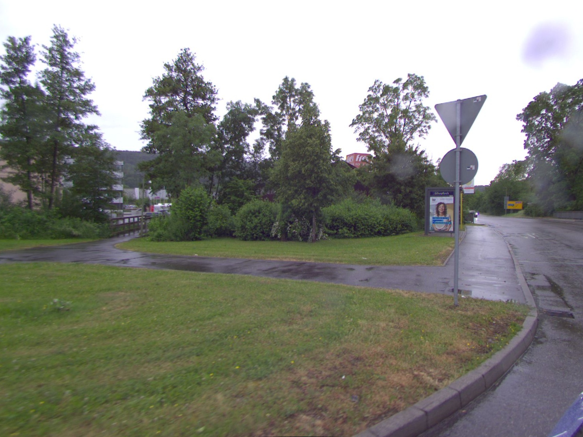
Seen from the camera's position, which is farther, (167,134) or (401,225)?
(167,134)

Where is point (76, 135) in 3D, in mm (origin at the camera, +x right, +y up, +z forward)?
(-13435, 4992, 22993)

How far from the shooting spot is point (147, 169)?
114ft

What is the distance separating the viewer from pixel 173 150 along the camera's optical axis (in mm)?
24121

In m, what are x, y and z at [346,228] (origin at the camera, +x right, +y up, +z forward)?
(3.25, -0.59, 21.17)

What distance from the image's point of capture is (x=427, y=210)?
61.9ft

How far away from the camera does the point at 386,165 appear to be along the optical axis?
2746 cm

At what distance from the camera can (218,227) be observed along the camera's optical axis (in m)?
23.9

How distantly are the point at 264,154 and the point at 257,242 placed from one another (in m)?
19.9

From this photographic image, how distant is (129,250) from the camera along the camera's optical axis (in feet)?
50.9

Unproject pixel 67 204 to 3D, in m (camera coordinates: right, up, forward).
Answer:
(-18.49, 1.12, 30.43)

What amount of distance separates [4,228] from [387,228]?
71.9ft

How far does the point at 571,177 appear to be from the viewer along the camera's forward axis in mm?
51392

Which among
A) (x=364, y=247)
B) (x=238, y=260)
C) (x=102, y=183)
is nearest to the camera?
(x=238, y=260)

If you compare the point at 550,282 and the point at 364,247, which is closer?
the point at 550,282

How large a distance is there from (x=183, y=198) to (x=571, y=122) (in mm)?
54948

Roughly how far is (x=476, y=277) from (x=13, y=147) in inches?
1076

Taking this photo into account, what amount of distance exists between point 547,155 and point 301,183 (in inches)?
2157

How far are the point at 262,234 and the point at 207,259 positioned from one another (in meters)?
7.44

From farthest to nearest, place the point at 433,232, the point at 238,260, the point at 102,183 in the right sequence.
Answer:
1. the point at 102,183
2. the point at 433,232
3. the point at 238,260

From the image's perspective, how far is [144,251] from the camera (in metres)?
14.8

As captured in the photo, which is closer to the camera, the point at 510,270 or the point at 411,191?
the point at 510,270

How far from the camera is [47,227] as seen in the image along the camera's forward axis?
21.1m
